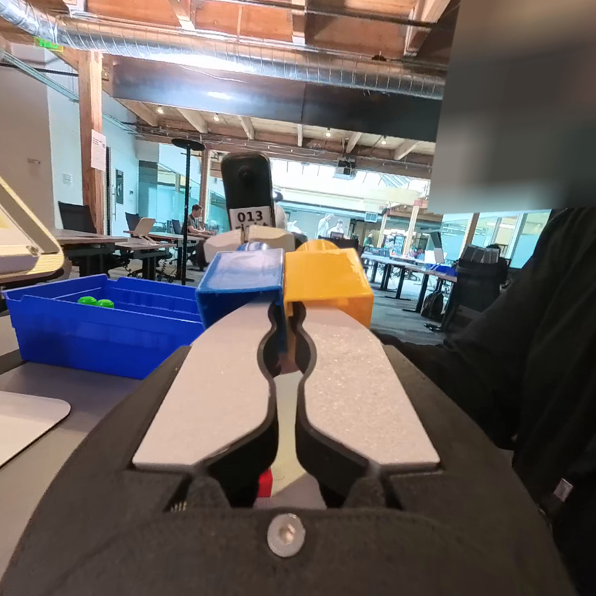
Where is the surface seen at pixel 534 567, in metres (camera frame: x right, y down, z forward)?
(0.037, 0.043, 0.047)

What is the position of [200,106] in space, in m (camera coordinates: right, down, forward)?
(-1.258, -2.437, 4.138)

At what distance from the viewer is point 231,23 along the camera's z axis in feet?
12.23

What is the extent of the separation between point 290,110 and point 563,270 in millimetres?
4452

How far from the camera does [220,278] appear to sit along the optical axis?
118mm

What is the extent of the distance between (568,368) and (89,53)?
5.23 meters

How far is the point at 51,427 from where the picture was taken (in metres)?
0.30

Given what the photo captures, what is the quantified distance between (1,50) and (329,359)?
6.25 meters

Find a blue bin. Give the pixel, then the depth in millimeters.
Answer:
(99, 329), 405 millimeters

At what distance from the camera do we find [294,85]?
403.6 cm

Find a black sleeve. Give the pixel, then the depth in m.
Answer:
(519, 349), 0.353 m

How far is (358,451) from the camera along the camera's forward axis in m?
0.06

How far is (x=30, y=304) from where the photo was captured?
1.310 feet

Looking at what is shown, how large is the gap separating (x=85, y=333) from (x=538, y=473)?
530 mm

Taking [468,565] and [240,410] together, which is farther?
[240,410]

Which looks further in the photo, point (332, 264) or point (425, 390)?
point (332, 264)

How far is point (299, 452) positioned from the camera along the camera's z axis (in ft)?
0.24

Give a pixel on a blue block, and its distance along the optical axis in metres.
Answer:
[239,281], 0.115 metres

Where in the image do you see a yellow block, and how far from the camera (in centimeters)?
[323, 281], 11.7 centimeters

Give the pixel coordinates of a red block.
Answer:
(265, 483)

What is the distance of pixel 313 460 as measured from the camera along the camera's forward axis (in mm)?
69

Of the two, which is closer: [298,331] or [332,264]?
[298,331]
